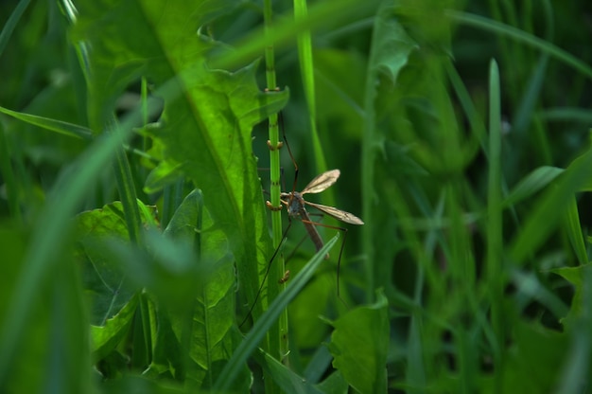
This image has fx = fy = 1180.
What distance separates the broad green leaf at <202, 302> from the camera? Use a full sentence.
The broad green leaf at <202, 302> lies at roughly 26.6 cm from the camera.
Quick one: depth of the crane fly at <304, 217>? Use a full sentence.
The crane fly at <304, 217> appears at a camera distance of 30.9 cm.
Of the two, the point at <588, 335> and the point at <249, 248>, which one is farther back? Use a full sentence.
Of the point at <588, 335> and the point at <249, 248>, the one with the larger depth is the point at <249, 248>.
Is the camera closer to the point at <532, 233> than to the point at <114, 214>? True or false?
true
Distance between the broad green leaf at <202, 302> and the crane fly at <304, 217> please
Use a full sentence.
The broad green leaf at <202, 302> and the crane fly at <304, 217> sit about 5.2 cm from each other.
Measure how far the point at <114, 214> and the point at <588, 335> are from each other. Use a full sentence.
Measured in 3D, the distance from the point at <114, 214> to the point at <588, 335> is 12.0 cm.
